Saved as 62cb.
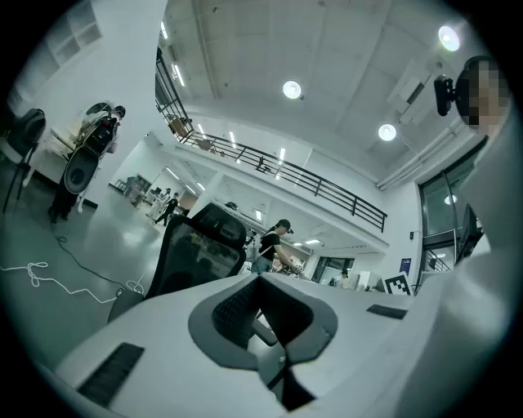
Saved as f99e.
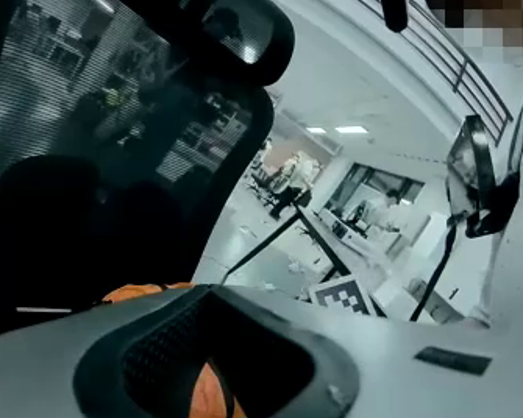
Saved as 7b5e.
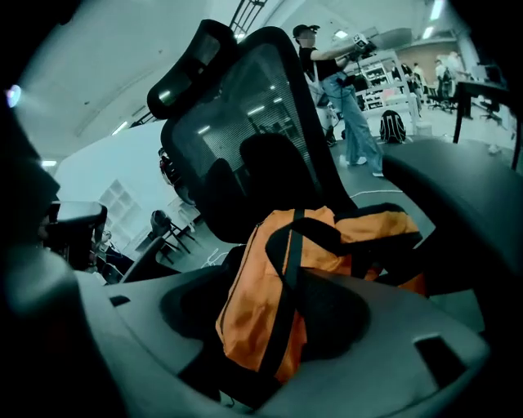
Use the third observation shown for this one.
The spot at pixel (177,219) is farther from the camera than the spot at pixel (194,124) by 188 centimeters.
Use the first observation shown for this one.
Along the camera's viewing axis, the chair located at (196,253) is 61 centimeters out.
